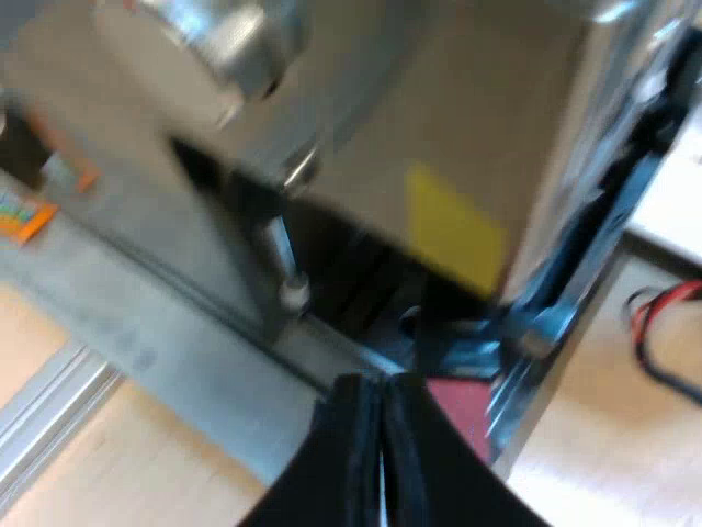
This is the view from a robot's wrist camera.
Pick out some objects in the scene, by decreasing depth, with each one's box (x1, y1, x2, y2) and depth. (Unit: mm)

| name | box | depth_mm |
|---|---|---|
| red and black cable | [625, 281, 702, 405] | 405 |
| orange packet | [0, 190, 58, 245] | 383 |
| yellow sticky note | [406, 164, 507, 296] | 161 |
| metal machine | [2, 0, 700, 421] | 146 |

